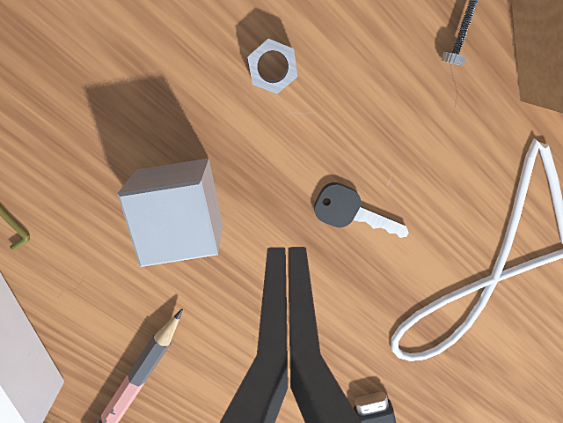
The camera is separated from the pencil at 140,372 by 24.2 centimeters.
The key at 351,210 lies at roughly 21.9 centimeters from the camera.
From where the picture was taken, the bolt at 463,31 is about 18.8 centimeters away.
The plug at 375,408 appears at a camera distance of 26.2 centimeters.
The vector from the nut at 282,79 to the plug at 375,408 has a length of 19.4 centimeters.
